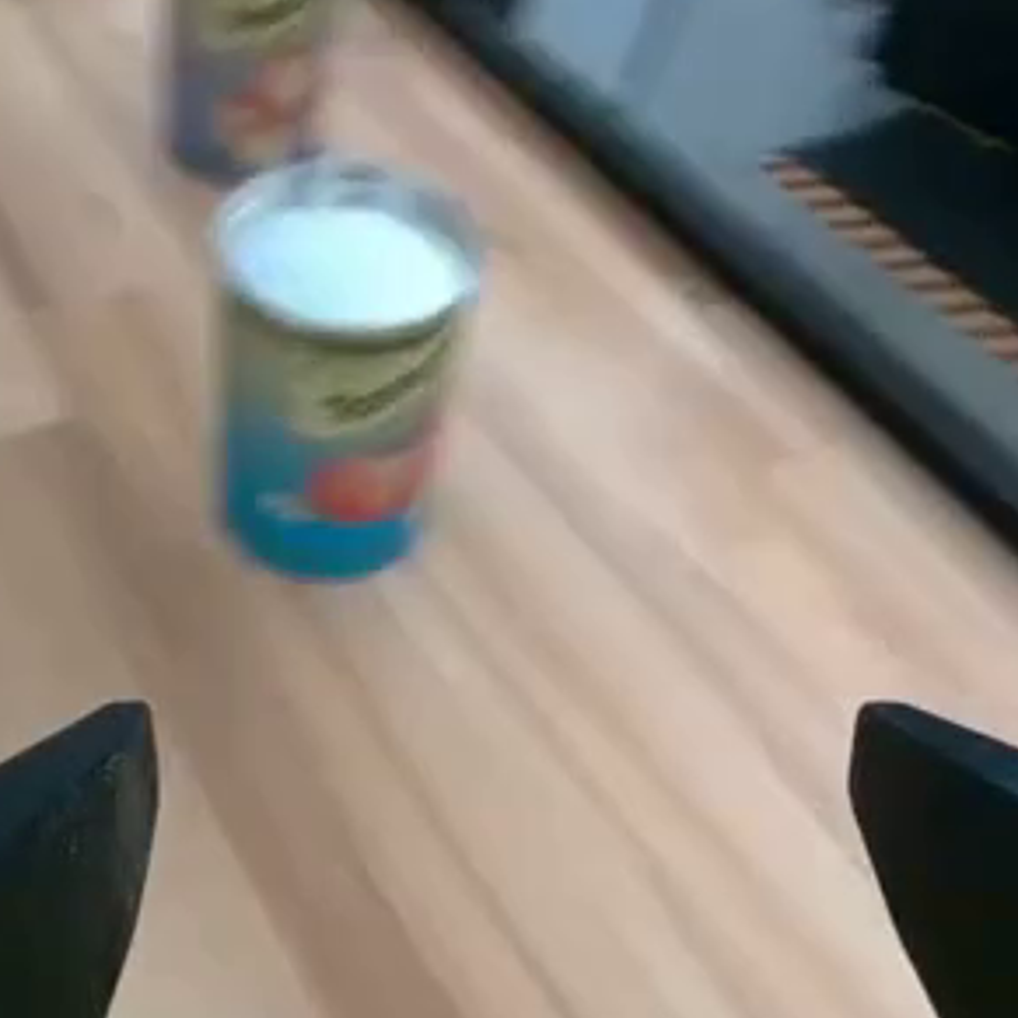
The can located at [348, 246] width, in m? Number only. 0.060
